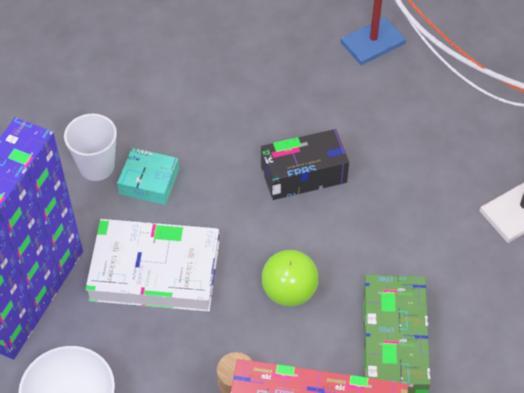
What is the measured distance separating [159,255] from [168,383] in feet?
0.635

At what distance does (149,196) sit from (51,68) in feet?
1.066

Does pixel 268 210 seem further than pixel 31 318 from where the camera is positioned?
Yes

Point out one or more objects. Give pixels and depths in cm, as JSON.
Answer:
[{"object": "book", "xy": [153, 264], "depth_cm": 167.4}]

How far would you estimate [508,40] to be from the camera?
1961 mm

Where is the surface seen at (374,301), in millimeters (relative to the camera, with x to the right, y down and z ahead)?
(160, 150, 1634)

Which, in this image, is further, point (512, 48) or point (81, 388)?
point (512, 48)

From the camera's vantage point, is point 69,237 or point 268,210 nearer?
point 69,237

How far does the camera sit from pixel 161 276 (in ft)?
5.457

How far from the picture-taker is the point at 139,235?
5.585 ft

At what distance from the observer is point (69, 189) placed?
1.789 metres

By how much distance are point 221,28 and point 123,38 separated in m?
0.170

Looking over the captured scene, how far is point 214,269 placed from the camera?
67.19 inches

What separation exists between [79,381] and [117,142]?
1.380 ft

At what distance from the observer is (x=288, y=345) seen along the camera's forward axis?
163.8 cm

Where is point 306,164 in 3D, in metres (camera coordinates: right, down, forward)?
(0.068, -0.049, 1.746)

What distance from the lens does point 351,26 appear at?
197.9cm

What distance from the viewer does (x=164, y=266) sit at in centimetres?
167.2
